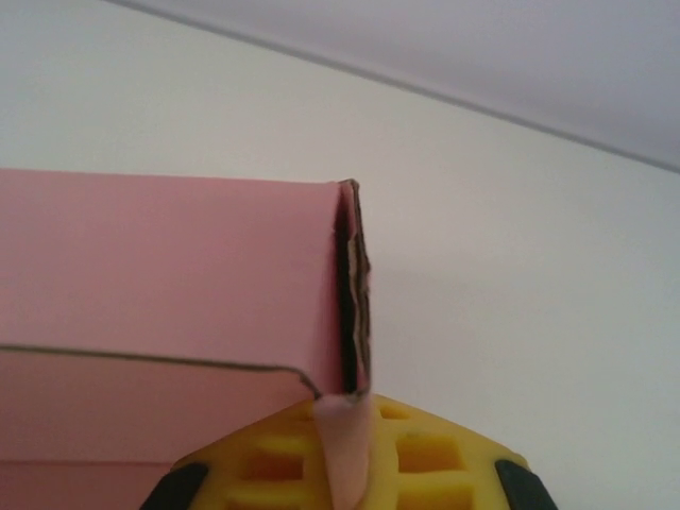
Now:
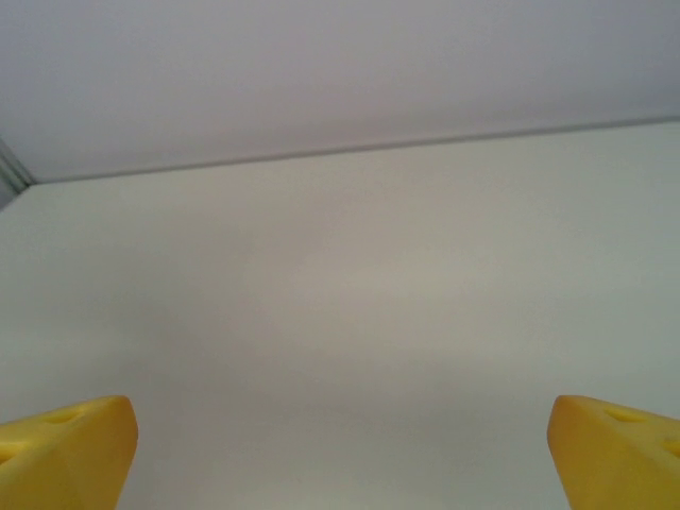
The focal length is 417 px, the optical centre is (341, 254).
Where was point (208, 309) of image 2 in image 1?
[228, 264]
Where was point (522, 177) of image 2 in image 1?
[612, 202]
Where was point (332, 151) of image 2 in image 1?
[379, 78]
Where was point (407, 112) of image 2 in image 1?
[491, 68]
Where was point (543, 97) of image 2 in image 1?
[636, 114]
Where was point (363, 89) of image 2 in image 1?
[458, 18]
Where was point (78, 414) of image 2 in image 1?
on the gripper
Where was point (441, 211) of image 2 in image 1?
[532, 215]
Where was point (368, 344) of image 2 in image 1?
[469, 382]
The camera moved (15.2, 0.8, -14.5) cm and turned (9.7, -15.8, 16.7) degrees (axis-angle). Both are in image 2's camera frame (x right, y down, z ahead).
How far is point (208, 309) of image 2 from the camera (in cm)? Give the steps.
Match in image 1: (228, 264)
Lens distortion: small
With the camera's turn undone = (228, 264) rotated by (-9.7, 15.8, -16.7) degrees = (361, 349)
Shift in x = 361 - 208 = 153 px
Pixels from centre = 361 - 341 = 20 px
Depth = (focal length * move right - pixels from centre * move ahead) / shift = (417 * 15.2 - 20 * (-14.5)) / 153 = (6338.4 - (-290)) / 153 = 6628.4 / 153 = 43.3 cm
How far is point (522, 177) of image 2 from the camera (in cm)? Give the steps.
Match in image 1: (612, 202)
Lens distortion: small
With the camera's turn undone = (612, 202) rotated by (-9.7, 15.8, -16.7) degrees = (779, 156)
Shift in x = 779 - 522 = 257 px
Pixels from centre = 779 - 341 = 438 px
Depth = (focal length * move right - pixels from centre * move ahead) / shift = (417 * 15.2 - 438 * (-14.5)) / 257 = (6338.4 - (-6351)) / 257 = 12689.4 / 257 = 49.4 cm
